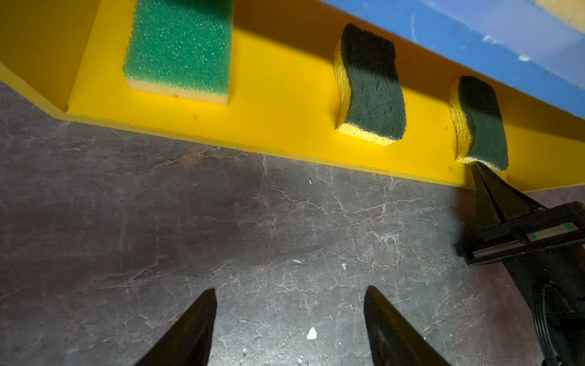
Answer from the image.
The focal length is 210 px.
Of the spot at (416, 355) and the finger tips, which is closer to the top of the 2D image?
the finger tips
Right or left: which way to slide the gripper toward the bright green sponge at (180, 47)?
left
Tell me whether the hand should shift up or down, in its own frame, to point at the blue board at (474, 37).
up
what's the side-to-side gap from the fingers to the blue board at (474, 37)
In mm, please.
right: 67 millimetres
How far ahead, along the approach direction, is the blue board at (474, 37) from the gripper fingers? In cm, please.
approximately 2.6 centimetres
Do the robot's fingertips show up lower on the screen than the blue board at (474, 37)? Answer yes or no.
yes
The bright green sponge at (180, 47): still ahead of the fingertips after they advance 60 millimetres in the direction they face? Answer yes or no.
yes
